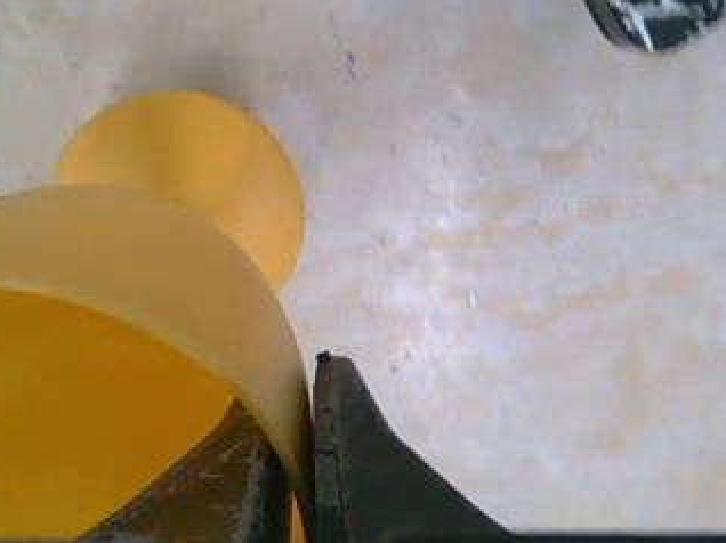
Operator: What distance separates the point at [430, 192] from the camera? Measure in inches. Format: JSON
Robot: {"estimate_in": 12.6}
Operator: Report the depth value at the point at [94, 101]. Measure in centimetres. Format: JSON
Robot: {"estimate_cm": 29.7}
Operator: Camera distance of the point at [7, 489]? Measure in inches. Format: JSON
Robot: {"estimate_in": 6.3}
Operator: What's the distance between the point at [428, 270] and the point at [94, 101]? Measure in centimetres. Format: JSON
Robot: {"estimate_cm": 13.1}
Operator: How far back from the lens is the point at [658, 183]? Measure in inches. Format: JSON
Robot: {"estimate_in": 13.0}
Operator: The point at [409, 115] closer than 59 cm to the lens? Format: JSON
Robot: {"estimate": true}
